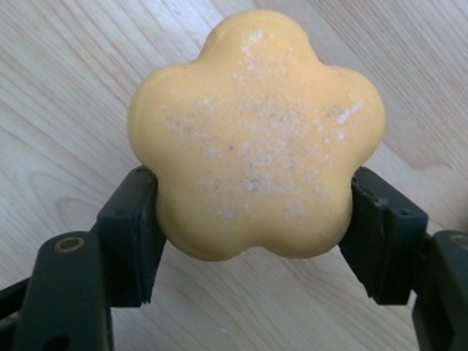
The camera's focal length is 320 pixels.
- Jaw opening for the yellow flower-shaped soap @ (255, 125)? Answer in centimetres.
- It's about 5.7 cm across.
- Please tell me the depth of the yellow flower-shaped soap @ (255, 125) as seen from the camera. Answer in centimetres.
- It's about 7.0 cm away.
